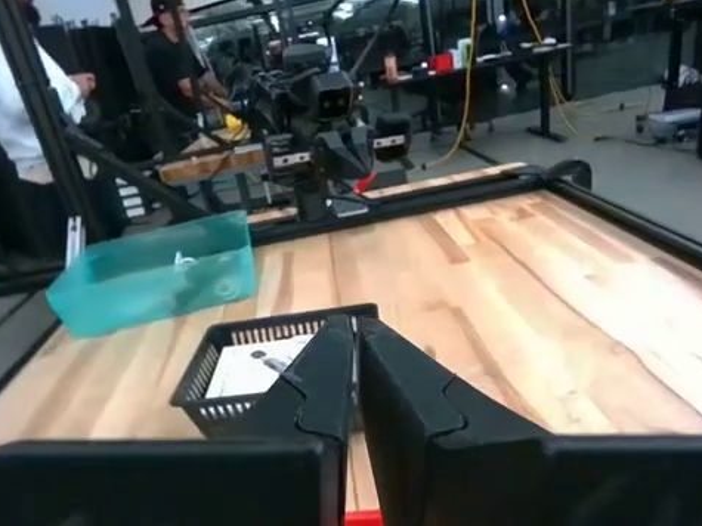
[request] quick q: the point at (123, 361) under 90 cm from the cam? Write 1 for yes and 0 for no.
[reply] 1
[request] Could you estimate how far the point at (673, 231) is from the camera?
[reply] approximately 53.4 cm
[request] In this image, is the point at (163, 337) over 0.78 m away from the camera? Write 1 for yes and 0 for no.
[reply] 0
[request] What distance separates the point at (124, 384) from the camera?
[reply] approximately 46.5 cm
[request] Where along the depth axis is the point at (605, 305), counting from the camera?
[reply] approximately 45.9 cm
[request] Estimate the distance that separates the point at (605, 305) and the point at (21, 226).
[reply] approximately 396.1 cm
